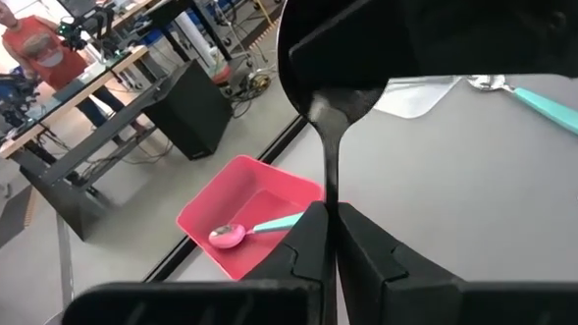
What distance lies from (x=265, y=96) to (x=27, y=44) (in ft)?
6.269

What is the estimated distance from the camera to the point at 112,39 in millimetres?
2848

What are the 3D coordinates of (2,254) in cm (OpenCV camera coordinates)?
(-276.6, 89.1, 317.5)

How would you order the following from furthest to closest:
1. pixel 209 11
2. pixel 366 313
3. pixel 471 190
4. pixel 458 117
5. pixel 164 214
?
1. pixel 209 11
2. pixel 164 214
3. pixel 458 117
4. pixel 471 190
5. pixel 366 313

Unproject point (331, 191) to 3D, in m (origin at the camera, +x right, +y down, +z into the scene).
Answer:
(0.014, 0.009, 0.103)

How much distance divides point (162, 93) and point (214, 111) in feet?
1.566

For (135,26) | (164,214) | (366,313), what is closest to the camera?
(366,313)

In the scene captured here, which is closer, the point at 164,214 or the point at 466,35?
the point at 466,35

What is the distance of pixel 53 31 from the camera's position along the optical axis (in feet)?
8.844

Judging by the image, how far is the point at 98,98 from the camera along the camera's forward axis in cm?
300.1

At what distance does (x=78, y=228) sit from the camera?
105.37 inches

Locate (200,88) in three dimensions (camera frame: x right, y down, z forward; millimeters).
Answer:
(-724, -606, 2642)

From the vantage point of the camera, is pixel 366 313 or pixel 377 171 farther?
pixel 377 171

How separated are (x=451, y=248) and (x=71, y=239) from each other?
126.56 inches

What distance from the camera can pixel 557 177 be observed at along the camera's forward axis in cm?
28.0

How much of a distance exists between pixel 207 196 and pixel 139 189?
2619mm

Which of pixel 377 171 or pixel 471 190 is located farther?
pixel 377 171

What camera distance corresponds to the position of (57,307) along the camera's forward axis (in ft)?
6.990

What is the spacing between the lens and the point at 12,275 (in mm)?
2780

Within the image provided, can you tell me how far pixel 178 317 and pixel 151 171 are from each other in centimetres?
316.3

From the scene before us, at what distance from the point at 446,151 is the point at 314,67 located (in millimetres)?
322

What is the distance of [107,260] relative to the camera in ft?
7.391

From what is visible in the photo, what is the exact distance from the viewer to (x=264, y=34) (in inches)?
159.75
